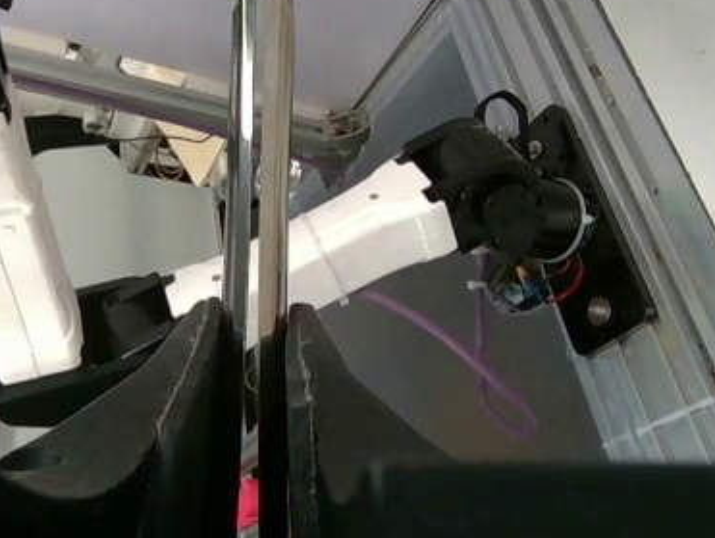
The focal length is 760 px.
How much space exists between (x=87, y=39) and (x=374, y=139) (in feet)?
1.088

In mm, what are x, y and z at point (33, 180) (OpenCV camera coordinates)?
(-176, -48, 393)

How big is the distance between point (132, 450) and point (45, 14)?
2.411 ft

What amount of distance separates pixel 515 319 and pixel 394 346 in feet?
0.562

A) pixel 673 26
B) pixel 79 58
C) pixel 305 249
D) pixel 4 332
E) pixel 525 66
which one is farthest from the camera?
pixel 79 58

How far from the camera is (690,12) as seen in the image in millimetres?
538

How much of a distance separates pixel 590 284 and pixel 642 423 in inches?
4.13

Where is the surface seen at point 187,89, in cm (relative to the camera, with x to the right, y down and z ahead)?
(-18.7, -19.7, 80.6)

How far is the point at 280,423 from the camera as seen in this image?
116mm

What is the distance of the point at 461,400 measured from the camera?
0.689 metres

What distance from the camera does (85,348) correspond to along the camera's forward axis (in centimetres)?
46.7

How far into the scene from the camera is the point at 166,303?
0.502 m

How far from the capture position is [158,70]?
790mm

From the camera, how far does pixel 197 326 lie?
0.123 m

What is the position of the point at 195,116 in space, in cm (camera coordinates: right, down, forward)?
(-17.8, -16.7, 80.7)

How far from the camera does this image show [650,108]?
1.842ft

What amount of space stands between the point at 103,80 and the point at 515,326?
0.475m

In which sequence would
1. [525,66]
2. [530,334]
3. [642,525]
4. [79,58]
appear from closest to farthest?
[642,525] < [530,334] < [525,66] < [79,58]

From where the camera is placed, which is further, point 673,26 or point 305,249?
point 673,26

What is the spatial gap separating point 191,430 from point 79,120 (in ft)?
4.879

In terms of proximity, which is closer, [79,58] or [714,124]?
[714,124]

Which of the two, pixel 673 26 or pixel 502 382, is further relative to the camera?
pixel 502 382

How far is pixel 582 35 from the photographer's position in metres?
0.626
